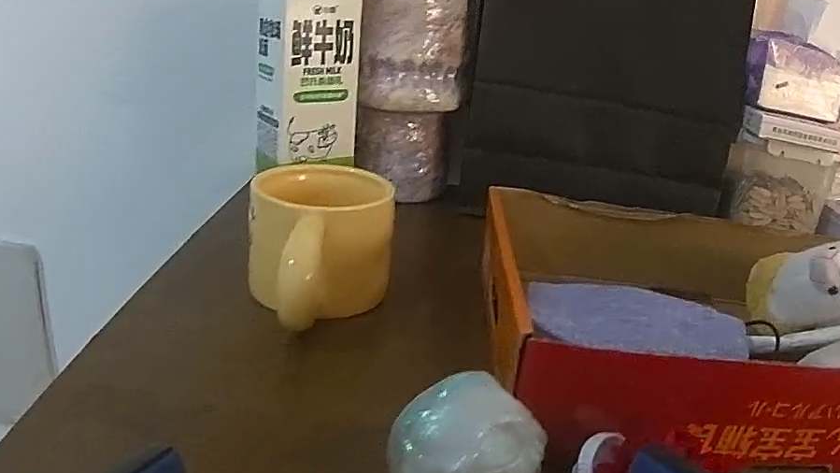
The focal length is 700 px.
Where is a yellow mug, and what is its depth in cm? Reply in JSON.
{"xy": [318, 223], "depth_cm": 41.2}
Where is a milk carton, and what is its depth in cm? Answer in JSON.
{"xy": [312, 12], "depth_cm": 55.7}
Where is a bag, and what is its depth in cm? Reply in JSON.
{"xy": [613, 29], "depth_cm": 59.4}
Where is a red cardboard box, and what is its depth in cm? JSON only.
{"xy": [733, 413], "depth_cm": 31.2}
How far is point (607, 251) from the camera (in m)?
0.52
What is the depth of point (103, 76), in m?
0.78
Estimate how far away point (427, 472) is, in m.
0.27
